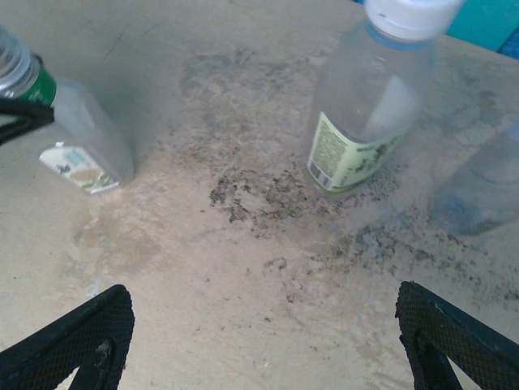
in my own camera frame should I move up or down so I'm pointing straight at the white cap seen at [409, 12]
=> Up.
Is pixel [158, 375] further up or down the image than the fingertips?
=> Down.
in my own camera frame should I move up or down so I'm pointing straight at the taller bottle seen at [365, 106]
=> Up.
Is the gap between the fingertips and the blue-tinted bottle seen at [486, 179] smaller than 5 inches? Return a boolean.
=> False
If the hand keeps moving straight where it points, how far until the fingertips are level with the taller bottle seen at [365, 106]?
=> About 4.4 inches.
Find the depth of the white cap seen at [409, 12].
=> About 5.2 inches.
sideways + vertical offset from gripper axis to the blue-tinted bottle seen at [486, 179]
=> 6.2 inches right, then 0.9 inches down.
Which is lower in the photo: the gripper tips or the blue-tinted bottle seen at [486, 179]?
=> The gripper tips.
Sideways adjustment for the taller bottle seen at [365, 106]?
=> 2.2 inches right.
